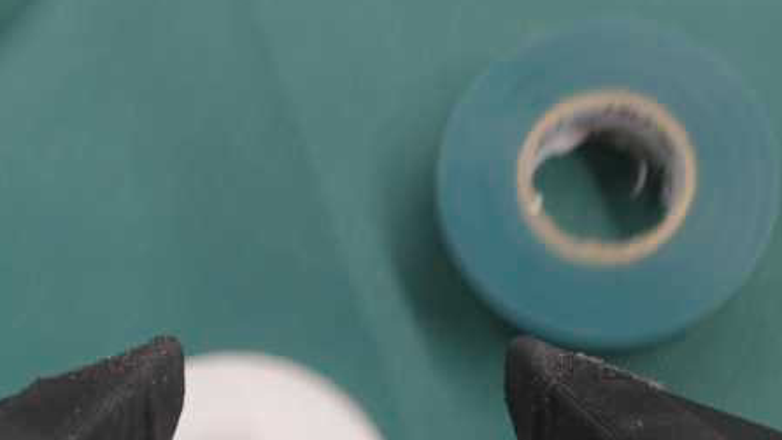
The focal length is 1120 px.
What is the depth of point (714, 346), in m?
0.244
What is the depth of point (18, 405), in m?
0.125
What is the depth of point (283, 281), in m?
0.259
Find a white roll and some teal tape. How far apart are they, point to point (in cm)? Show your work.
White roll: at (263, 419), depth ~ 23.5 cm
Teal tape: at (568, 300), depth ~ 23.1 cm
Gap in the image plane ~ 6.8 cm
Depth gap = 23.5 - 23.1 = 0.4 cm
Straight-line distance = sqrt(gap in the image plane**2 + depth gap**2) = sqrt(6.8**2 + 0.4**2) = 6.8 cm
